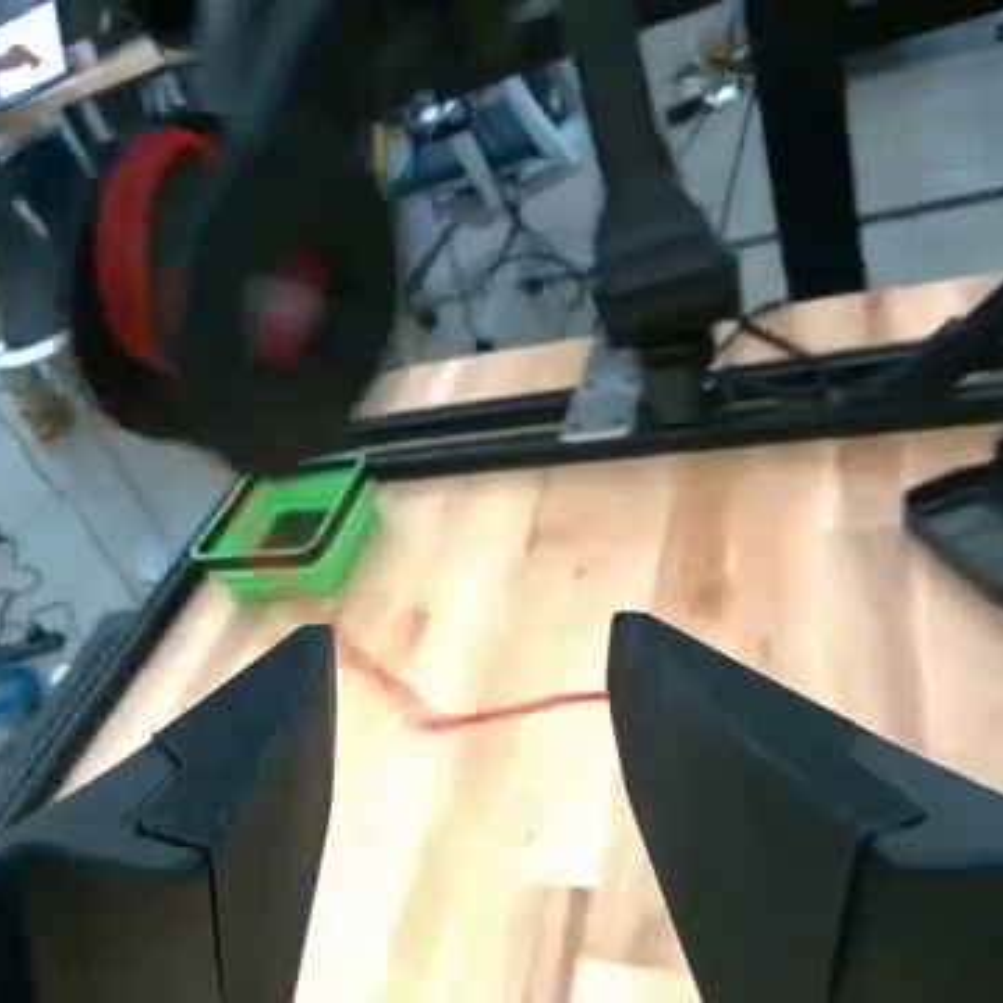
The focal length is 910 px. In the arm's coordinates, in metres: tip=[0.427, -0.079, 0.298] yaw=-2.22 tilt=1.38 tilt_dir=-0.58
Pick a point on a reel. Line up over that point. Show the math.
Reel: at (240, 274)
Spot straight below the gripper: below the picture
Gap right in the picture: about -0.039 m
Gap up in the picture: about 0.119 m
Picture right, in the arm's axes = (cos(yaw), sin(yaw)) = (cos(-2.22), sin(-2.22)) = (-0.605, -0.797)
Picture up, in the arm's axes = (-sin(yaw), cos(yaw)) = (0.797, -0.605)
Move = gap right * picture right + gap up * picture up = -0.039 * (-0.605, -0.797) + 0.119 * (0.797, -0.605) = (0.118, -0.041) m
New position = tip + move = (0.427, -0.079) + (0.118, -0.041) = (0.545, -0.120) m
Distance to move = sqrt(0.118^2 + (-0.041)^2) = 0.125 m
Already lined up (within 0.02 m)? 0.125 >= 0.02, so no
